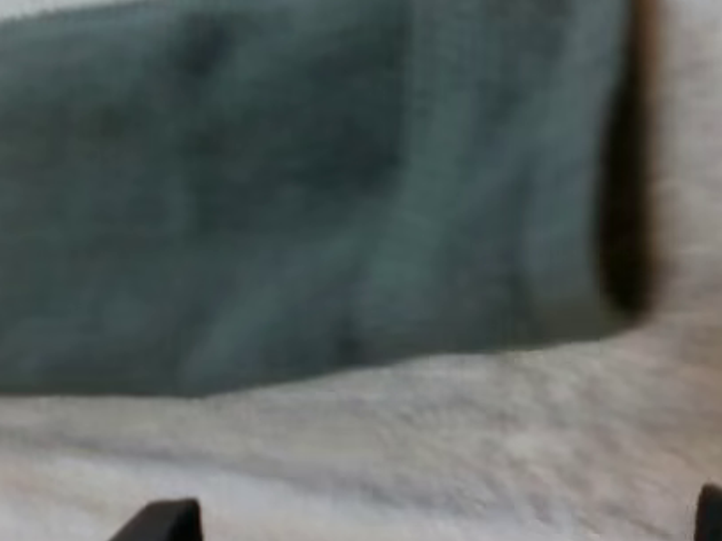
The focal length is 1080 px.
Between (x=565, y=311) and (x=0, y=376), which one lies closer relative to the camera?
(x=565, y=311)

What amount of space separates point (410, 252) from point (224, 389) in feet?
0.27

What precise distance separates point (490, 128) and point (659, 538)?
128 millimetres

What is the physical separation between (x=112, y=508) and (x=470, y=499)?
0.14 metres

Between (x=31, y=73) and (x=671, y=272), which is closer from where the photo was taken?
(x=671, y=272)

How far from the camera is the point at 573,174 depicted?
306 millimetres

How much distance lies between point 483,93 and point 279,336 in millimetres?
101

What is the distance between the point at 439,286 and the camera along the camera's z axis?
0.33 m

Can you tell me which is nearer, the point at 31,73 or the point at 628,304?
the point at 628,304

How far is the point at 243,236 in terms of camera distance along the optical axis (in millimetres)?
358

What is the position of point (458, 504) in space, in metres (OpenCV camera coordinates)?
(0.030, 0.073, 0.337)

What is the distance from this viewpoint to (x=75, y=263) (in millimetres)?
386

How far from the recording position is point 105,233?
0.38 meters

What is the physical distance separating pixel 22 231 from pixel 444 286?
0.540 ft

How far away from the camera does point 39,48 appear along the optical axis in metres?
0.41

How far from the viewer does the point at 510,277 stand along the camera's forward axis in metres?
0.32

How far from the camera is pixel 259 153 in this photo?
0.36 m

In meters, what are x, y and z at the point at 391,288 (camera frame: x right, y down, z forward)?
(0.009, 0.006, 0.337)

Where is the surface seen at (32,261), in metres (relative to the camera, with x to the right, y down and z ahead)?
(-0.118, -0.003, 0.394)

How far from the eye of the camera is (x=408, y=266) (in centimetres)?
33.5

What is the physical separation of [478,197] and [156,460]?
15.7 centimetres
